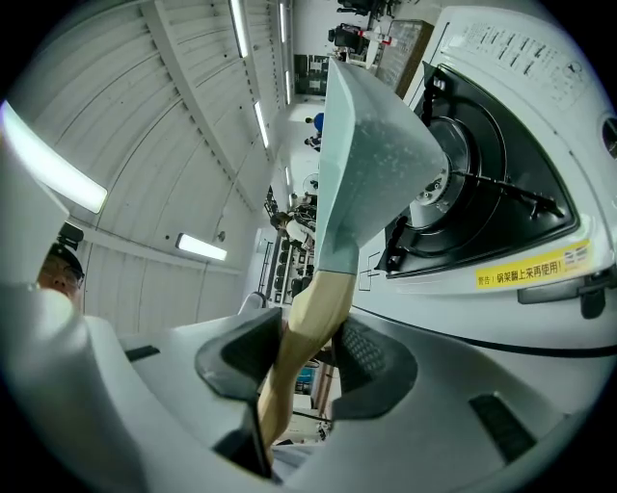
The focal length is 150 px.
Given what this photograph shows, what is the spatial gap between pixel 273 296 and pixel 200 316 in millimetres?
1774

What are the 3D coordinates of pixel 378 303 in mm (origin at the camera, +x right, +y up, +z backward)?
(191, -167, -360)

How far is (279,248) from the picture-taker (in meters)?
3.876

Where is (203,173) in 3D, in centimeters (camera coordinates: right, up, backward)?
(-179.4, 118.6, -203.8)

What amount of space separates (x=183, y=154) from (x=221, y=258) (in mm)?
1833

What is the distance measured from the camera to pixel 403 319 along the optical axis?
0.246 metres

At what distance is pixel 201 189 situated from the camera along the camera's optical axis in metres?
2.086

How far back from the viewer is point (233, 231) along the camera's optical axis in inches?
138.17

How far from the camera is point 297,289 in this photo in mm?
2686

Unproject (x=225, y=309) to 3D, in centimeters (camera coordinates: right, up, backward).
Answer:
(-221.1, -176.7, -334.6)

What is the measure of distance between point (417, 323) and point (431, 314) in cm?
3.8

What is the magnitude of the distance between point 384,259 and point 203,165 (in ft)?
9.577

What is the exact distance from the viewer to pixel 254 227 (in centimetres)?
443.6

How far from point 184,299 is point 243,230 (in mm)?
2477

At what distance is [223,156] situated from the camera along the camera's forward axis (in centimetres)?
221.0

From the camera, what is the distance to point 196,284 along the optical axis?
2249mm

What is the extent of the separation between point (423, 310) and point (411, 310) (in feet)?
0.115

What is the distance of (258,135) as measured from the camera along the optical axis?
3366 millimetres

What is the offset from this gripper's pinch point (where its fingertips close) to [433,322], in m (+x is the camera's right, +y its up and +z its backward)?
(0.203, -0.072, -0.064)
